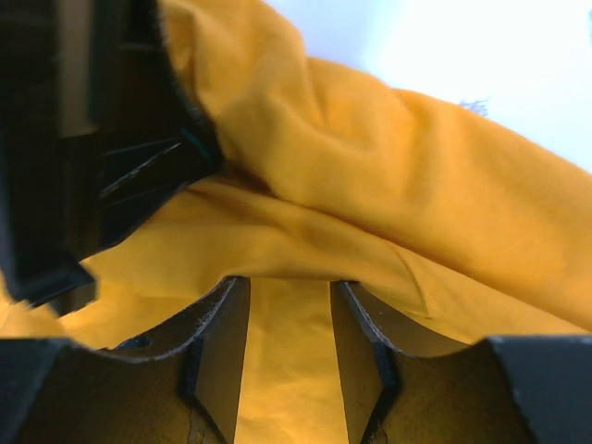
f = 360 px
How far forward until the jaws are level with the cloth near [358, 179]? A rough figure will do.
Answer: About 1 cm
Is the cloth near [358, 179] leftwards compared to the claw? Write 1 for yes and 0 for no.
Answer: 0
